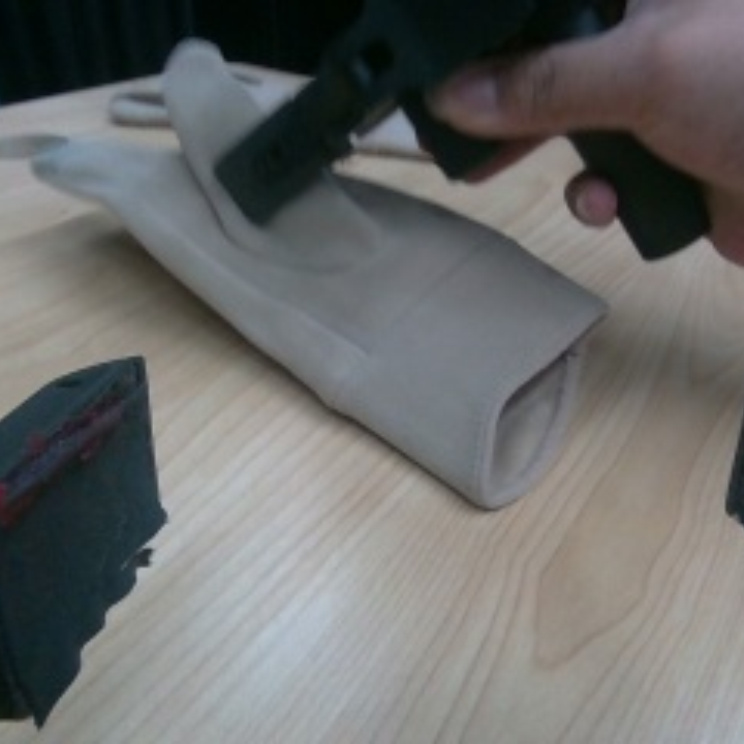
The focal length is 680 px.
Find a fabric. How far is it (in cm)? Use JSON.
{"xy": [401, 305], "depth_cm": 20.4}
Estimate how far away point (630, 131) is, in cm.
18.8
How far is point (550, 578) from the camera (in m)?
0.162
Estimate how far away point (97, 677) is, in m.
0.138
